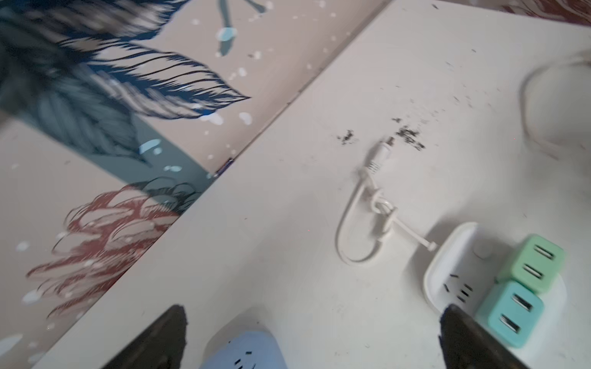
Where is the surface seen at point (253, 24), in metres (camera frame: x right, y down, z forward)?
(-0.067, -0.240, 0.407)

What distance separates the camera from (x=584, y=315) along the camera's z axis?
22.4 cm

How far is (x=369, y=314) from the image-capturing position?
0.288m

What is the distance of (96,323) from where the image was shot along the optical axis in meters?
0.418

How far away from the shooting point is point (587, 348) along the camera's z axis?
21.6 cm

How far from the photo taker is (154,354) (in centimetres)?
8.3

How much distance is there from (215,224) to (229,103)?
0.627 feet

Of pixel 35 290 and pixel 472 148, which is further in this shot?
pixel 35 290

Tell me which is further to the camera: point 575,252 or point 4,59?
point 4,59

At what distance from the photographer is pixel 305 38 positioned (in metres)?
0.477

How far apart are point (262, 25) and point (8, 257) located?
0.459 m

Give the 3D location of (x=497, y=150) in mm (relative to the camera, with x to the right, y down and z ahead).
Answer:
(256, -40, 311)

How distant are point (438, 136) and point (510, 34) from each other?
21.4cm

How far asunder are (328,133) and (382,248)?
7.61 inches

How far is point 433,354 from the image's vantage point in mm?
254

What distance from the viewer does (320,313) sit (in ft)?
1.010

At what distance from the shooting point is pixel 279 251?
36.1 cm

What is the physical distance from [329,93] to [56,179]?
409 mm

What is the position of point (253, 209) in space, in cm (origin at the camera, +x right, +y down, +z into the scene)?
(-6.3, 3.4, 40.9)

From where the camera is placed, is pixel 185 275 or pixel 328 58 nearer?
pixel 185 275

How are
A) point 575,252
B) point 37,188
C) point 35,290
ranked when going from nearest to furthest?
point 575,252
point 37,188
point 35,290

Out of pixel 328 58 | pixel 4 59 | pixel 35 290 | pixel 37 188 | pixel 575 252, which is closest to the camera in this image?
pixel 575 252

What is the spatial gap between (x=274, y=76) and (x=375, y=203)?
29.6 centimetres
